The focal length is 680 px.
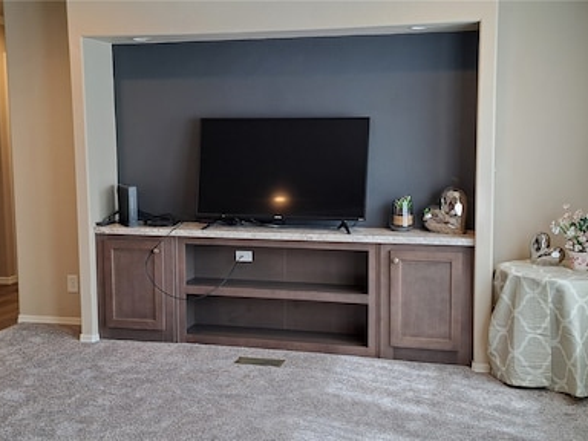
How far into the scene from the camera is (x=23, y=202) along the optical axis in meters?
4.89

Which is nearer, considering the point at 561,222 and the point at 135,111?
the point at 561,222

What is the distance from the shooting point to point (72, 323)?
490cm

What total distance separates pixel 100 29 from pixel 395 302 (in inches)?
96.5

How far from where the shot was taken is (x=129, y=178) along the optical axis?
4.68 metres

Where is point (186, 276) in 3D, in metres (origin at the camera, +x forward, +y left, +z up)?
(4.36, 0.69, -0.36)

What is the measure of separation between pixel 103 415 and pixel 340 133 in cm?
210

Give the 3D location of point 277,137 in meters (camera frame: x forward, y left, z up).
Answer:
(4.26, 0.10, 0.52)

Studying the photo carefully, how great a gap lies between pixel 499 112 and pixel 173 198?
217 centimetres

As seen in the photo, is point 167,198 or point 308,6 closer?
point 308,6

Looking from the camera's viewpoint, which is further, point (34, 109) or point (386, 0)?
point (34, 109)

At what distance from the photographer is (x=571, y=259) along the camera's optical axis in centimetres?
364

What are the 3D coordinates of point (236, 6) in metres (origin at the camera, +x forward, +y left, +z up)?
(4.01, 0.34, 1.26)

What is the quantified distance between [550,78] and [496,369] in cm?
170

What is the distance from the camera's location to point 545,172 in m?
4.00

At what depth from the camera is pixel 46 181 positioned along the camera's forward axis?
15.8ft

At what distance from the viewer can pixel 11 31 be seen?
15.6ft

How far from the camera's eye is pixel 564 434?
2.99 m

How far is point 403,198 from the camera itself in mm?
4173

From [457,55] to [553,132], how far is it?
72cm

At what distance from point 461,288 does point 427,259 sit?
0.82 ft
